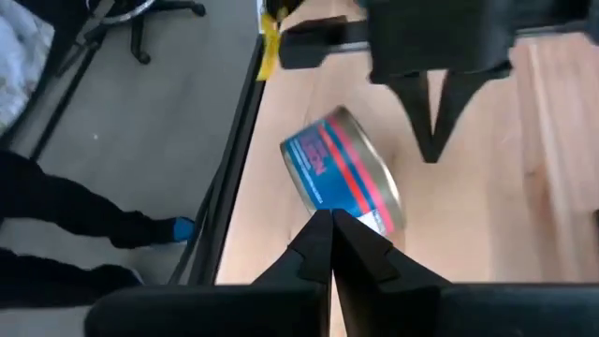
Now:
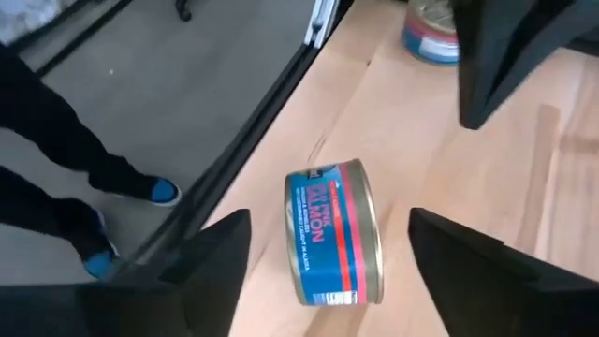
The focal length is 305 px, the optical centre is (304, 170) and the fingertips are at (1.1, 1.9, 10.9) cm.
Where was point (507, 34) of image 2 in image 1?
out of view
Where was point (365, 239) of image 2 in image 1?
[367, 163]
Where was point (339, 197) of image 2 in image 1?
[327, 130]
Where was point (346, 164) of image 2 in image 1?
[331, 112]
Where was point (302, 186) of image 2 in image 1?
[295, 139]
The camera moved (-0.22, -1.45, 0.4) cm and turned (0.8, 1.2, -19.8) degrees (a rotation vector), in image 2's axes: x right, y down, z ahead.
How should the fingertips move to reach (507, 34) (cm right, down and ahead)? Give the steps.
Match in image 1: out of view, so can't triangulate
Depth by eye ≈ 14.8 cm
Right of the camera ≈ 10.0 cm
Down from the camera ≈ -6.7 cm
From the fingertips = (right, down, depth) − fingertips = (10.0, -6.7, 14.8) − (1.1, 1.9, 10.9) = (8.9, -8.6, 3.9) cm
Between the fingers? no
